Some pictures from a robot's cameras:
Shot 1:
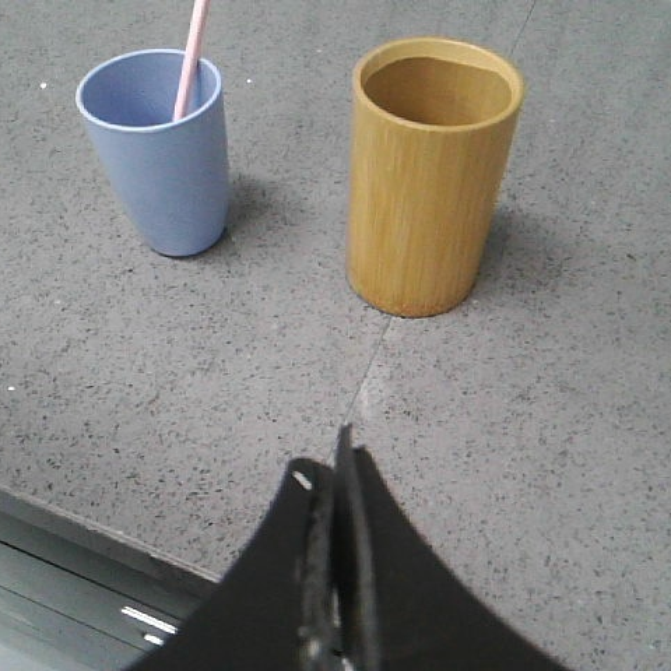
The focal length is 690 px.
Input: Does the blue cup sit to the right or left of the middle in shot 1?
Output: left
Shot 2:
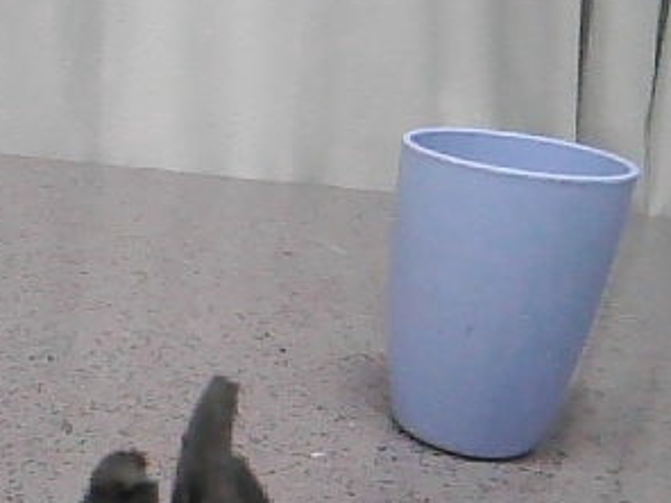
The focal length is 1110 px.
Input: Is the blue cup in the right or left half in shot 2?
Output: right
